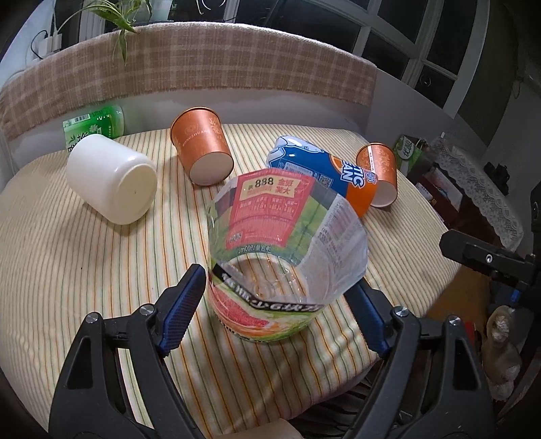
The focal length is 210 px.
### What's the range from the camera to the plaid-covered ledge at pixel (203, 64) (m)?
About 0.281 m.

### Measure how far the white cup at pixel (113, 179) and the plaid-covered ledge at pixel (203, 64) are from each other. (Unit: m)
About 0.278 m.

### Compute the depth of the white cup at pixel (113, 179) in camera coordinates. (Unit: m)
About 0.129 m.

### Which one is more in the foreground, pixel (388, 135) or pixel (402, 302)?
Pixel (402, 302).

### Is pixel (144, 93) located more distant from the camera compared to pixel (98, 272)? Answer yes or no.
Yes.

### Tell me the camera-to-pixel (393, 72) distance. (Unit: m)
About 1.231 m.

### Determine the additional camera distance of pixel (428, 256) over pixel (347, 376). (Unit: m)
About 0.112 m.

